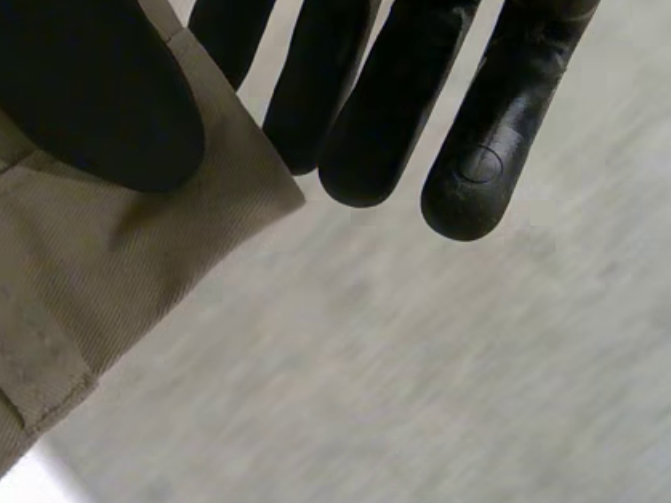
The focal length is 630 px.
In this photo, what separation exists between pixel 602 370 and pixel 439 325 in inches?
6.58

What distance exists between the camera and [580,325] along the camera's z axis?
0.68 m

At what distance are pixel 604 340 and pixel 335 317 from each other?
0.905 feet

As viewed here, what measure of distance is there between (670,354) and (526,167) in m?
0.23

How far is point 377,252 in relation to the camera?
2.310ft

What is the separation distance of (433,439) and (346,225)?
0.24m

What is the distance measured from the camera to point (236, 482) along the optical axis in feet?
2.30

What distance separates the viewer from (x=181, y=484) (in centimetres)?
70.4

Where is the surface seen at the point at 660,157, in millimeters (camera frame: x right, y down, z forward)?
(336, -99, 688)

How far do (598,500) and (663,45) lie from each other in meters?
0.48

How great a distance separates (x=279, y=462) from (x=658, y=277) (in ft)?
1.45

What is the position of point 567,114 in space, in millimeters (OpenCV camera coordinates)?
(247, -148, 697)

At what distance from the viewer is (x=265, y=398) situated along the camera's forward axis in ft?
2.31

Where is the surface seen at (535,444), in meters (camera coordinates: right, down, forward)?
(0.203, 0.197, 0.679)

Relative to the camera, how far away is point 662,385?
674mm

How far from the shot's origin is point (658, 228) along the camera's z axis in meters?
0.68

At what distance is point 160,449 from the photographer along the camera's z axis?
0.71 m

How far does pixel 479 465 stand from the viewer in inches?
26.85
